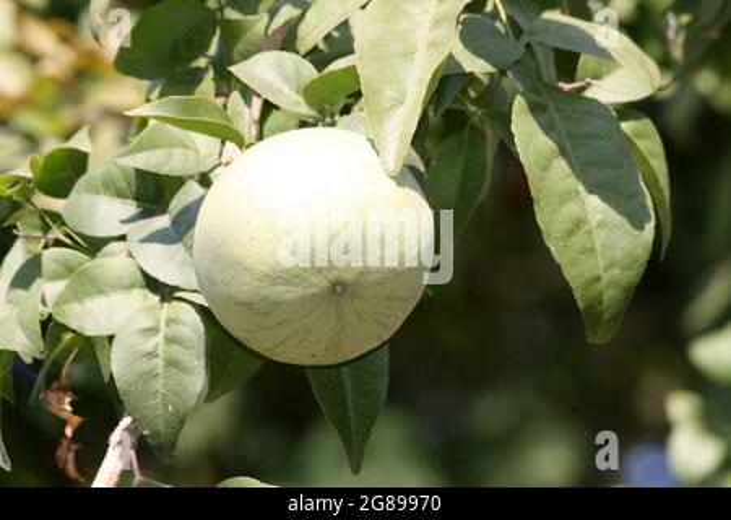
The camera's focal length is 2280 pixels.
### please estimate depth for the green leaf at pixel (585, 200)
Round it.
81 cm

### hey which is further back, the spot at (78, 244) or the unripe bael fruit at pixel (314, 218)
the spot at (78, 244)

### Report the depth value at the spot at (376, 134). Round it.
76 cm

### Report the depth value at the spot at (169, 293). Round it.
84 cm

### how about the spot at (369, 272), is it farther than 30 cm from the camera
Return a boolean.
true

